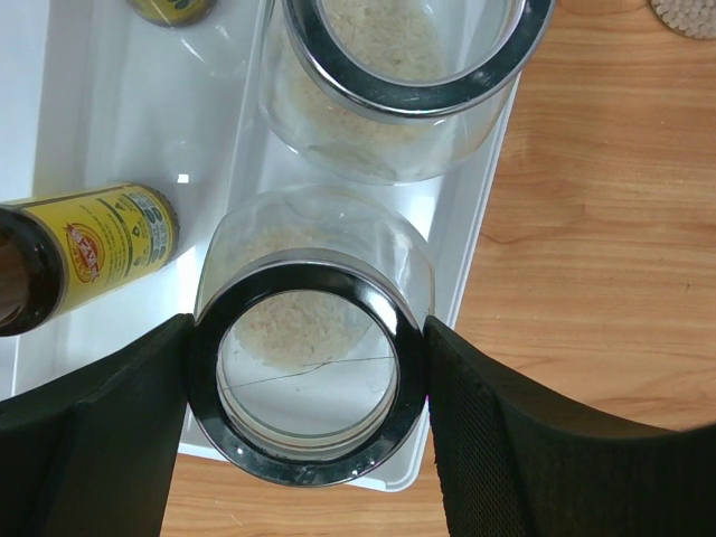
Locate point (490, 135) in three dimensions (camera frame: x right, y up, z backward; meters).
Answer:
(0.053, 0.053, -0.196)

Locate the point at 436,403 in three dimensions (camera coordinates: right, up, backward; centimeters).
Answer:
(2.1, -3.6, -12.9)

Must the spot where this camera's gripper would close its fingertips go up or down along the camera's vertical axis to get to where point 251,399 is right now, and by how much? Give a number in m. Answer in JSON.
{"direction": "down", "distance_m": 0.021}

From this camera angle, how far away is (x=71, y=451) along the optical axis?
0.248 feet

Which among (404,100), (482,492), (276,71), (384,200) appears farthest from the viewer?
(384,200)

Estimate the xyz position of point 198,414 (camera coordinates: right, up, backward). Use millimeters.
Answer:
(-44, -41, -131)

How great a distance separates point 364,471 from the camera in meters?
0.141

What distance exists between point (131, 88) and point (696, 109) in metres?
0.265

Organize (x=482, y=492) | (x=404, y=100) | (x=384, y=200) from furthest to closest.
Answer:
(x=384, y=200), (x=404, y=100), (x=482, y=492)

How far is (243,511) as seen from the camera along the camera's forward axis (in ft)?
0.858

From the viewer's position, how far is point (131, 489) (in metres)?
0.098

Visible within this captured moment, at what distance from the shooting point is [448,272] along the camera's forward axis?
0.706 feet

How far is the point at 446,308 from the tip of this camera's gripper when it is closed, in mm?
81

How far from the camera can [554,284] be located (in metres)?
0.249

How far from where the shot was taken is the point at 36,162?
0.194 meters

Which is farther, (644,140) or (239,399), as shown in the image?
(644,140)

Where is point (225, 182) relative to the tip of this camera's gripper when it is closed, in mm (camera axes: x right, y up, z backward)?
(-47, 59, -75)

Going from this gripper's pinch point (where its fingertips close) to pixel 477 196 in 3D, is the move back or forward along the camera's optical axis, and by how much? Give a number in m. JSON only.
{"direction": "forward", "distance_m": 0.050}

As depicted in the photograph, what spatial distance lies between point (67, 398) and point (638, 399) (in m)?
0.274

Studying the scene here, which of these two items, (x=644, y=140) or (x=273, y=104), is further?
(x=644, y=140)

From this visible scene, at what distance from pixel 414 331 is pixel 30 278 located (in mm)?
101

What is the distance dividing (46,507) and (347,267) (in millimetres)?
82

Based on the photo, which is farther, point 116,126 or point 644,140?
point 644,140

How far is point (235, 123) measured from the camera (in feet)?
0.718

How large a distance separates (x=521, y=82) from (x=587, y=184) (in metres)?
0.059

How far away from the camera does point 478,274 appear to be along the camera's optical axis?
9.64 inches

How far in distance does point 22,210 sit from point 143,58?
116 millimetres
